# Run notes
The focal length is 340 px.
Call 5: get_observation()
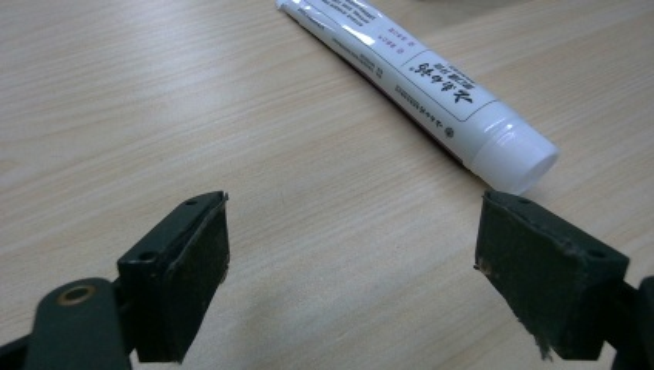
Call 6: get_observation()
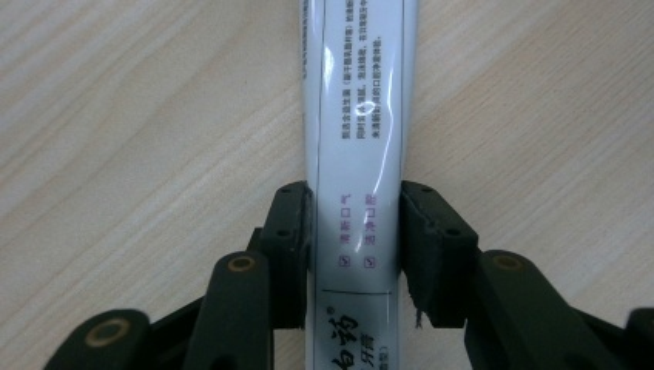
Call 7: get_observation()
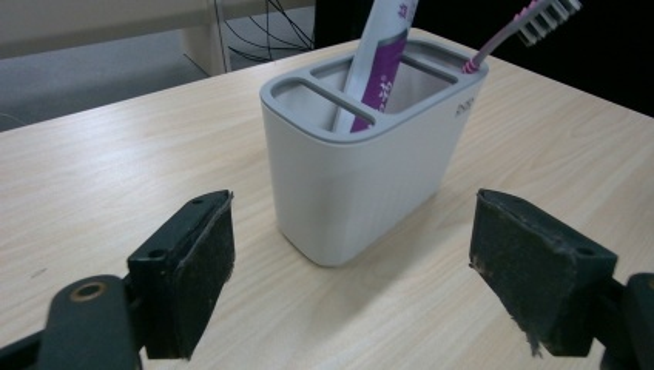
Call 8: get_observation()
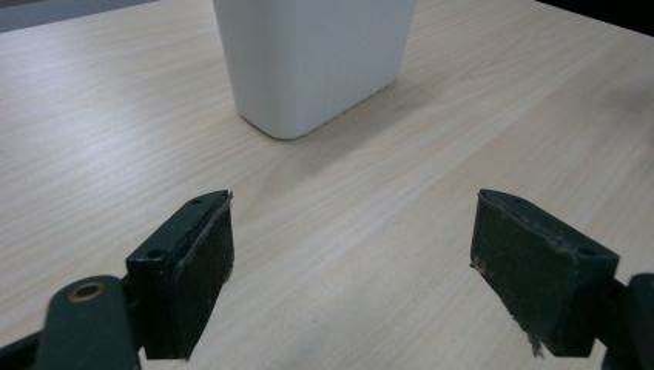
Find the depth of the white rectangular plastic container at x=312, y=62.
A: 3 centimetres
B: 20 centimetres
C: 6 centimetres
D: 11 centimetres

B

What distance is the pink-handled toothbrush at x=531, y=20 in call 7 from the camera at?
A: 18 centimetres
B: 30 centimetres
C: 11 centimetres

A

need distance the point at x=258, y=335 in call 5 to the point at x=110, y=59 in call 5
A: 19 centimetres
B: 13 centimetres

A

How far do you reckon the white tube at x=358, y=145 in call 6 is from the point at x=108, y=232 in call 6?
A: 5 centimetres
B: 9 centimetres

B

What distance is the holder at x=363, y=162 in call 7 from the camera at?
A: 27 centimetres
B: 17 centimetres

B

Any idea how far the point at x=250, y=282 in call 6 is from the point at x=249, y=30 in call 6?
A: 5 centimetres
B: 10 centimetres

B

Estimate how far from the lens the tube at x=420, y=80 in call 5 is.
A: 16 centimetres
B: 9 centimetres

A

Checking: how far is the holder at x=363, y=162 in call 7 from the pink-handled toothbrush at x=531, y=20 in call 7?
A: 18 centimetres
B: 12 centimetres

B

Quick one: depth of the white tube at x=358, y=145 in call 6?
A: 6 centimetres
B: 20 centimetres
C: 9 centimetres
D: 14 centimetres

C

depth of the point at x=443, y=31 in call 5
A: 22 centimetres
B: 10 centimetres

A

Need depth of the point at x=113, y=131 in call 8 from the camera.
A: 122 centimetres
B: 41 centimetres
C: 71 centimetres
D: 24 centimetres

D

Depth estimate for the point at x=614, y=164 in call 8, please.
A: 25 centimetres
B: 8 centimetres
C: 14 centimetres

A

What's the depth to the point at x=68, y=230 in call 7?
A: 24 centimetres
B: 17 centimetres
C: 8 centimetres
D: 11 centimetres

A

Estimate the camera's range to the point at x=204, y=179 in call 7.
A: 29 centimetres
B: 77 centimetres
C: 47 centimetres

A

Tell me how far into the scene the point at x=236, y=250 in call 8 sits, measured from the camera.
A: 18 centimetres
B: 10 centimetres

A

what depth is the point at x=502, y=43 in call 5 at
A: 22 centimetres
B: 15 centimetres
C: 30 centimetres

A

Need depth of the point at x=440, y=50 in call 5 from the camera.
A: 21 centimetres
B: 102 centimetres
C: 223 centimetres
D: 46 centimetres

A

